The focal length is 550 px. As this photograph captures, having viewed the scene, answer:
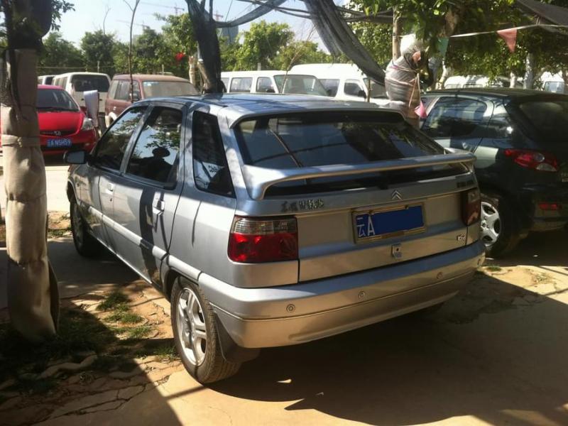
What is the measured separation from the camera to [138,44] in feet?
117

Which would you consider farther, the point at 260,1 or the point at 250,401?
the point at 260,1

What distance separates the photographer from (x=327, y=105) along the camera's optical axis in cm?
346

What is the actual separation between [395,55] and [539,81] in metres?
15.8

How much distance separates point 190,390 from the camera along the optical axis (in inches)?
126

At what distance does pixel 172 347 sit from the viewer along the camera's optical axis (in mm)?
3684

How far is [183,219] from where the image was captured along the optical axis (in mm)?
3154

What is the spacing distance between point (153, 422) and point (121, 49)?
1467 inches

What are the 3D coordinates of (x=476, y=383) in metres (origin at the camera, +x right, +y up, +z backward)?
(1.12, -1.00, -3.21)

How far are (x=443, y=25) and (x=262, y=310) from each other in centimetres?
390

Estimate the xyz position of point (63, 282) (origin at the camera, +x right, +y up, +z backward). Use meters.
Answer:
(-2.01, -0.63, -5.00)

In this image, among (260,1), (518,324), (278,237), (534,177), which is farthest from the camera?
(260,1)

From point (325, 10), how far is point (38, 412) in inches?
182

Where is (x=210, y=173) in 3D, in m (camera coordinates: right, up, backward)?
(-0.42, 0.22, -3.10)

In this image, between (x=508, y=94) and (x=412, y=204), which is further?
(x=508, y=94)

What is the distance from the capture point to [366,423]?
284cm

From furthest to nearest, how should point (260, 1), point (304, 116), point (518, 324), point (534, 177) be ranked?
point (260, 1) > point (534, 177) > point (518, 324) > point (304, 116)

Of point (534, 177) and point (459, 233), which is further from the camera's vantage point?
point (534, 177)

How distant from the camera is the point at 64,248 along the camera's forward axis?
5984 mm

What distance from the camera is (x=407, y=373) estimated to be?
3352 millimetres

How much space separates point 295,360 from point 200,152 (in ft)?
4.79

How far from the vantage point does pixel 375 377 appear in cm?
331

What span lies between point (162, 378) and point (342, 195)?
160cm
